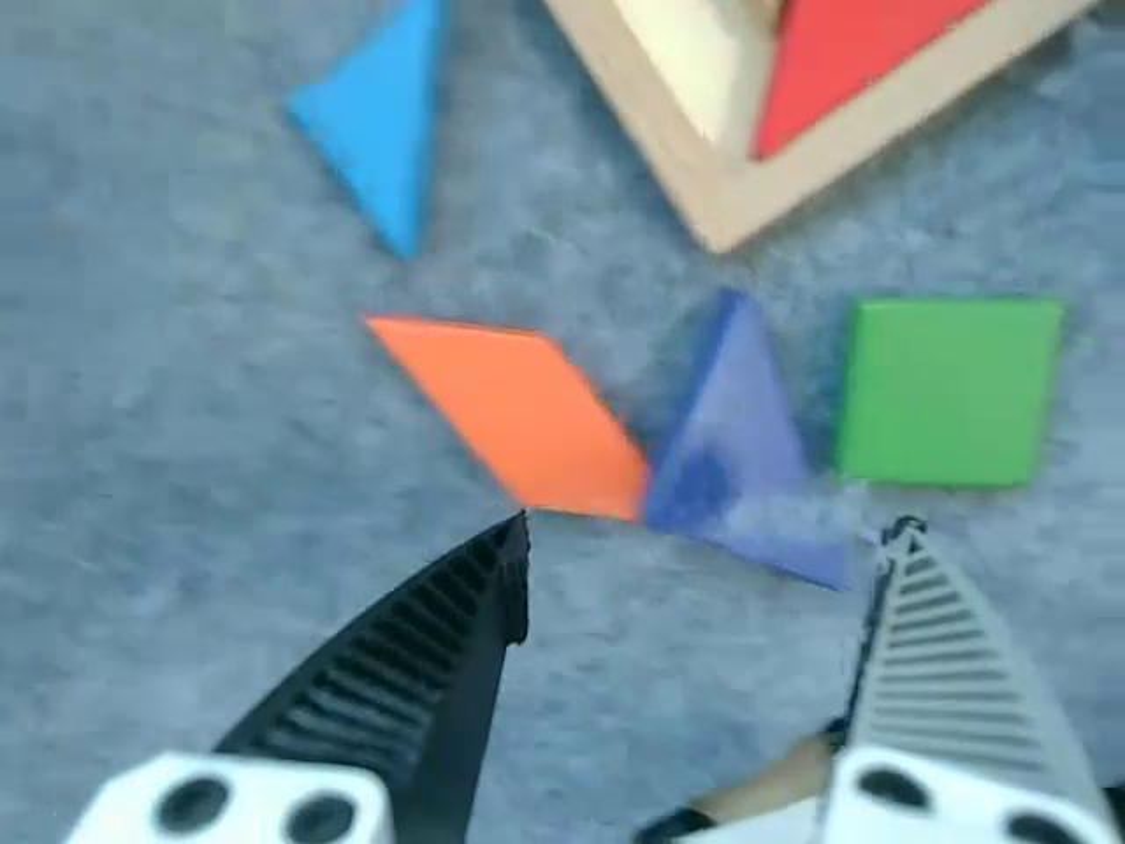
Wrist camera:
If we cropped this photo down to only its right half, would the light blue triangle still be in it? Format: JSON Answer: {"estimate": "no"}
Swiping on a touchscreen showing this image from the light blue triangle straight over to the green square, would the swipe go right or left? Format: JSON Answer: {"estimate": "right"}
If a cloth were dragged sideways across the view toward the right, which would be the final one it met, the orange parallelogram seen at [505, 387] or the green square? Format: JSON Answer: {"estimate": "the green square"}
